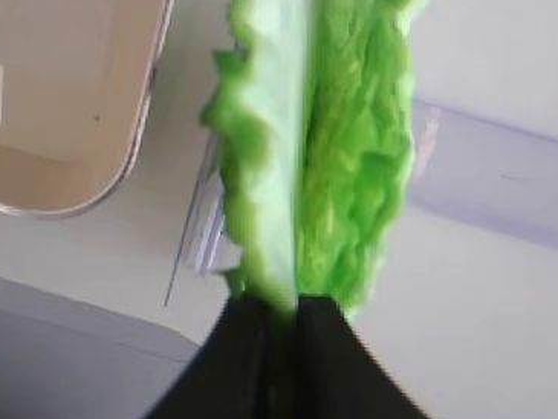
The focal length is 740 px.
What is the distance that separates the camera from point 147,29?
0.22 m

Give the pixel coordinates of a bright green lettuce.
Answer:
(309, 156)

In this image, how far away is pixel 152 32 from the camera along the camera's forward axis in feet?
0.71

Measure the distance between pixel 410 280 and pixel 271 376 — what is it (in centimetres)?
14.6

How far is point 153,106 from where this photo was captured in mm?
234

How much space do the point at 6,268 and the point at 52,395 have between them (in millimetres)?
312

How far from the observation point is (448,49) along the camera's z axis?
0.22 meters

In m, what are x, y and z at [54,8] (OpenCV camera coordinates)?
(-0.068, -0.061, 0.225)

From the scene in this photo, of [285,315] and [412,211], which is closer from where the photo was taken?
[285,315]

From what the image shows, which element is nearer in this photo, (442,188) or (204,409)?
(204,409)

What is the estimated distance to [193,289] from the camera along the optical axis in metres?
0.26

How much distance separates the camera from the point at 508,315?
0.826ft

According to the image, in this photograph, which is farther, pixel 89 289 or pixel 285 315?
pixel 89 289

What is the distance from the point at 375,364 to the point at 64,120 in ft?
0.56

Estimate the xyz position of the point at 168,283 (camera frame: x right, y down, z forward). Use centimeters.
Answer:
(-3.8, 2.5, 25.5)

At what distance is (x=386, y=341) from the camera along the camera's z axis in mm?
258

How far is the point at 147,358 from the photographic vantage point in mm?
529

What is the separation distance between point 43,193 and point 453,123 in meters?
0.13
